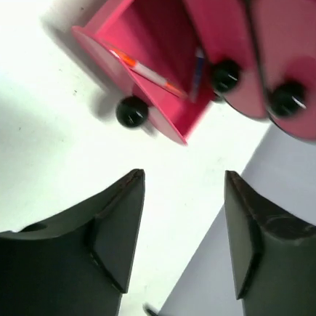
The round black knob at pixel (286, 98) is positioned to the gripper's right.
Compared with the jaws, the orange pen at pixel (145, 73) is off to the left.
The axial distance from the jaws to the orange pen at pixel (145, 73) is 15 centimeters.
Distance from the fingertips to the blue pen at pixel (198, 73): 22 centimeters.
